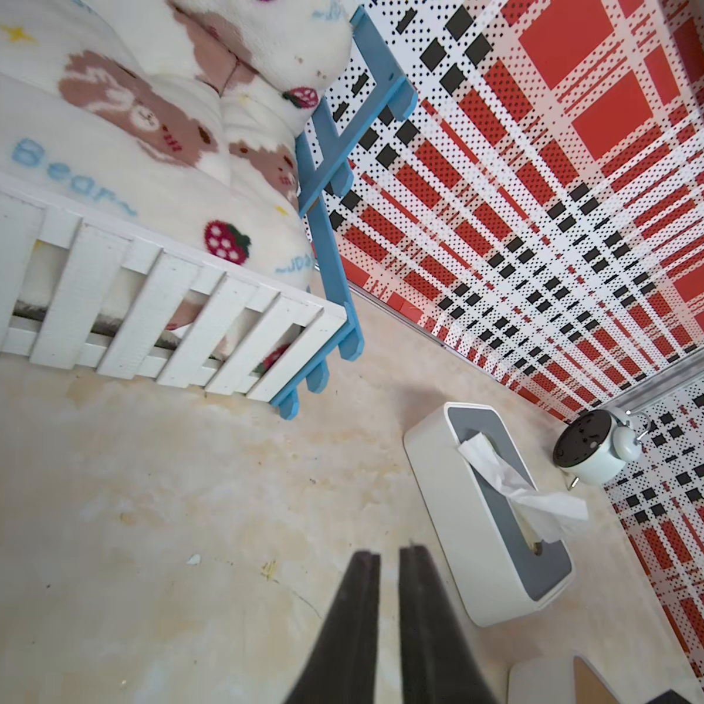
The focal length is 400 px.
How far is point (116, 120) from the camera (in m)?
0.223
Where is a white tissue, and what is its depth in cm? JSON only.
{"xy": [550, 509], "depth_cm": 33.6}
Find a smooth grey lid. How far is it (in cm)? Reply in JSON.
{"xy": [546, 568], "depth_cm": 36.1}
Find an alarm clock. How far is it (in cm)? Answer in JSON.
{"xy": [601, 443], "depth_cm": 61.4}
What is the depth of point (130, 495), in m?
0.216
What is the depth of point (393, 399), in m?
0.448
